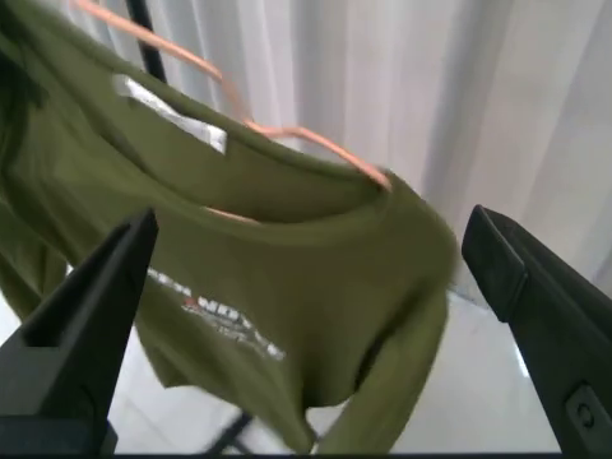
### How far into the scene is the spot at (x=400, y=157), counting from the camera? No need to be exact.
Roughly 49 in

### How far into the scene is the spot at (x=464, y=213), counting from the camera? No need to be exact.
Roughly 47 in

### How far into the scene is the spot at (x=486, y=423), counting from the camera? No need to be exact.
Roughly 44 in

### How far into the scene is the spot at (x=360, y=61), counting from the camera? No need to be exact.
Roughly 45 in

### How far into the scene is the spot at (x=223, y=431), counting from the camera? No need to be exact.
Roughly 43 in

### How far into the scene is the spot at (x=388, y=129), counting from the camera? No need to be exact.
Roughly 48 in

